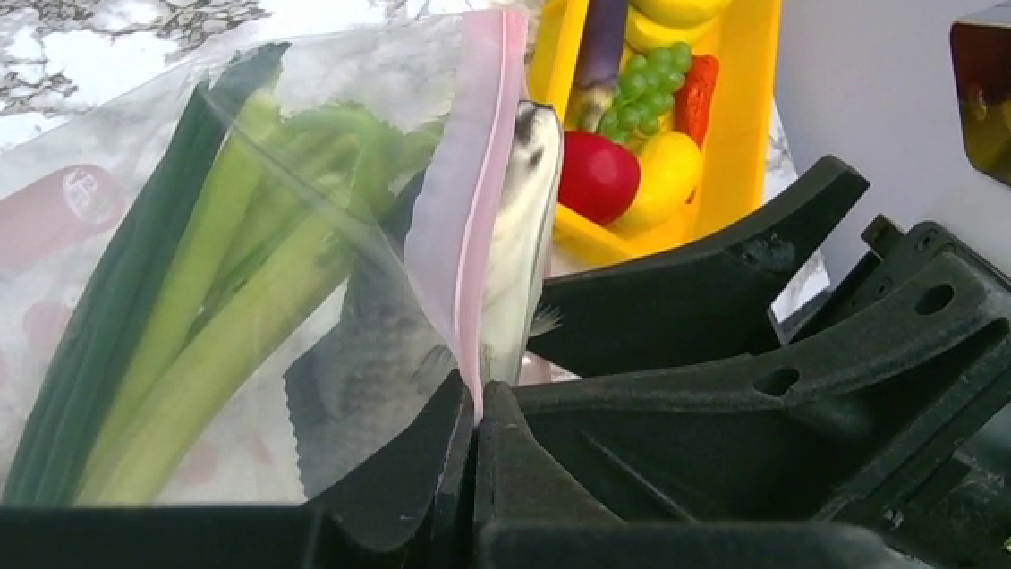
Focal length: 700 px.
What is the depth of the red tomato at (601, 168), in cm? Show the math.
Actual size ≈ 5.8 cm
Edges: (595, 222), (605, 138)
Apparent size = √((605 − 595)² + (222 − 138)²) = 85 px
Depth = focal length × actual size / apparent size = 700 × 5.8 / 85 = 47.8 cm
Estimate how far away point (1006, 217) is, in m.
0.164
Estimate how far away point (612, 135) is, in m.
0.560
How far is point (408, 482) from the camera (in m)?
0.088
